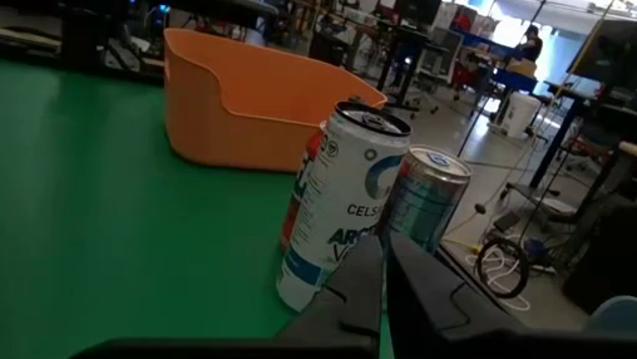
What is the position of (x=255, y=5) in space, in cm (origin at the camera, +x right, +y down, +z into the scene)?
(-15.8, -43.7, 103.1)

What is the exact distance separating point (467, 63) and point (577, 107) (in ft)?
6.501

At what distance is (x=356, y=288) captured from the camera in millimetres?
73

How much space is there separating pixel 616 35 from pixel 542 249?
1.388 meters

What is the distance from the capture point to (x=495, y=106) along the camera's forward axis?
5.132 metres

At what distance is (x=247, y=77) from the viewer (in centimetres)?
60.5

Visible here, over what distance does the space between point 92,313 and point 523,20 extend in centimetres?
556.5

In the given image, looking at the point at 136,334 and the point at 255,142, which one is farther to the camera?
the point at 255,142

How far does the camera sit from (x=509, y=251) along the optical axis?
2.132 meters

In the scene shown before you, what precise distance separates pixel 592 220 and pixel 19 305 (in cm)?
280.1

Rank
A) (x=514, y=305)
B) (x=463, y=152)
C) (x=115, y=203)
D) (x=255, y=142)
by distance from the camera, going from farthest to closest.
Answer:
(x=463, y=152), (x=514, y=305), (x=255, y=142), (x=115, y=203)

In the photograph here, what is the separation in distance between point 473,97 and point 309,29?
2.302 m

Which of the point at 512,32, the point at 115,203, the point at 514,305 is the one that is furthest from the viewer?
the point at 512,32

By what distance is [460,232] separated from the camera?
8.144 ft

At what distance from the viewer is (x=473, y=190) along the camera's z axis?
3.177m

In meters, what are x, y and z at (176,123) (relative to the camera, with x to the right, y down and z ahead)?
(-0.157, -0.062, 0.458)

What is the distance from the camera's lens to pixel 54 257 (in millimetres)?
294

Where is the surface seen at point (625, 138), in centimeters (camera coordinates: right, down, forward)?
(193.8, -25.8, 248.4)

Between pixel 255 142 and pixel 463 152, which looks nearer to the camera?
pixel 255 142

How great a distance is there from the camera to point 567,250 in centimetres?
245.1

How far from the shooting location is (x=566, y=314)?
6.526 ft

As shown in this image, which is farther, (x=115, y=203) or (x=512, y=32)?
(x=512, y=32)

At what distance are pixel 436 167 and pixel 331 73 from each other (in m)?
0.371
